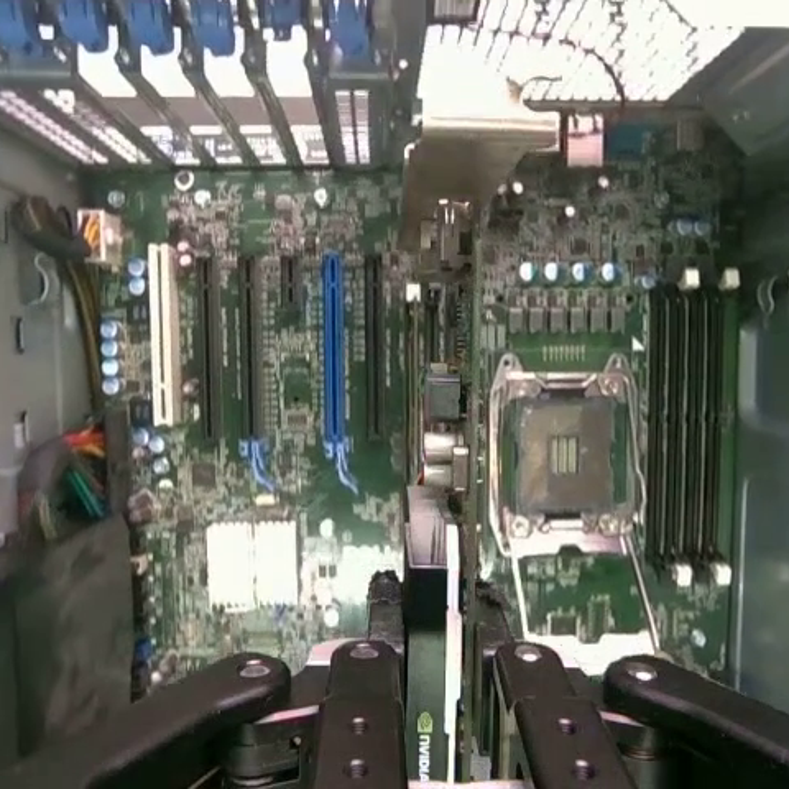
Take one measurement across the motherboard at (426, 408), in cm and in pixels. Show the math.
Physical size ≈ 30.5 cm
Edges: (130, 417), (733, 399)
Size in the image = sqrt((733 - 130)^2 + (417 - 399)^2) = 603 px
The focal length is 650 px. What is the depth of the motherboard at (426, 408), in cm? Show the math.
Depth = focal length * physical size / size in the image = 650 * 30.5 / 603 = 32.9 cm
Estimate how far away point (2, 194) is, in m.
0.251
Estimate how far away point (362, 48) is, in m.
0.203
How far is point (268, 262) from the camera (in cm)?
32.0
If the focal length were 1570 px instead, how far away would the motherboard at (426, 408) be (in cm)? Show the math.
Depth = focal length * physical size / size in the image = 1570 * 30.5 / 603 = 79.4 cm
